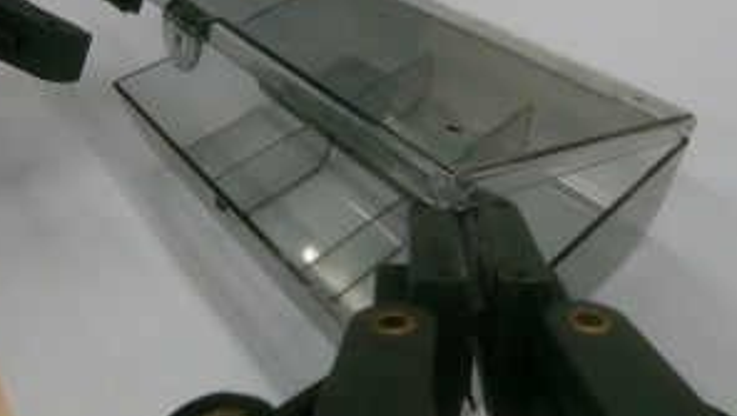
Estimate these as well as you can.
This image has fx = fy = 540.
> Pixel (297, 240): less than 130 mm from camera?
no
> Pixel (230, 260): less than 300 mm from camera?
yes
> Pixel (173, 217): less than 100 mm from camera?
no
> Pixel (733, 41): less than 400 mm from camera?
yes
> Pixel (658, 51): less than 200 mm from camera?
no
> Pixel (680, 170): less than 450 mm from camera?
yes
